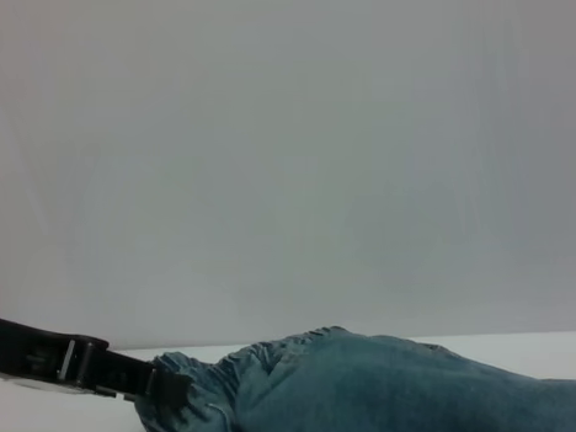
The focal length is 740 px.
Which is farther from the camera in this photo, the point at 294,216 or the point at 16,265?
the point at 16,265

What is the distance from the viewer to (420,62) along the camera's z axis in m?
0.451

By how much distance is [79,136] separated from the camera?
2.045ft

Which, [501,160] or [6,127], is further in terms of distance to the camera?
[6,127]

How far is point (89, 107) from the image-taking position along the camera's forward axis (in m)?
0.605

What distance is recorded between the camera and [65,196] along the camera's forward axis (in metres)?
0.665

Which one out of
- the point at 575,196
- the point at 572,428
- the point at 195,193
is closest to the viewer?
the point at 572,428

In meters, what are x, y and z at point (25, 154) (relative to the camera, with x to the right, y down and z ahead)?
(-0.233, -0.055, 0.670)

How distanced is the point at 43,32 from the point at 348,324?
1.086 feet

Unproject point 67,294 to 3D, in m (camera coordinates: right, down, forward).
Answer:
(-0.212, 0.076, 0.725)

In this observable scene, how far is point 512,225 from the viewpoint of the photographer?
0.465m

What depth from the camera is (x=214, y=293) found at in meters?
0.620

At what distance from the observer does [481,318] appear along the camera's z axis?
0.503 m

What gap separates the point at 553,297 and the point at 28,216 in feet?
1.552

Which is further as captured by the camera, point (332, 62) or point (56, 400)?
point (56, 400)

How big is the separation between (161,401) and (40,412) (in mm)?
271

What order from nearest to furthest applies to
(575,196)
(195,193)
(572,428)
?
(572,428)
(575,196)
(195,193)

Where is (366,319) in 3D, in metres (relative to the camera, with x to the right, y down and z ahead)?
(0.058, 0.077, 0.552)

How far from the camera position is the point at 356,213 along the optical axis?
0.518 m

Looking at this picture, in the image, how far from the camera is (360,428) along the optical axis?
1.164 ft

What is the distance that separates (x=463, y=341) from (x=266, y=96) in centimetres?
21.6

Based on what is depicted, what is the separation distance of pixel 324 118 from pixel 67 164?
10.23 inches

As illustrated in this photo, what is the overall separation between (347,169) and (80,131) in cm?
24.3
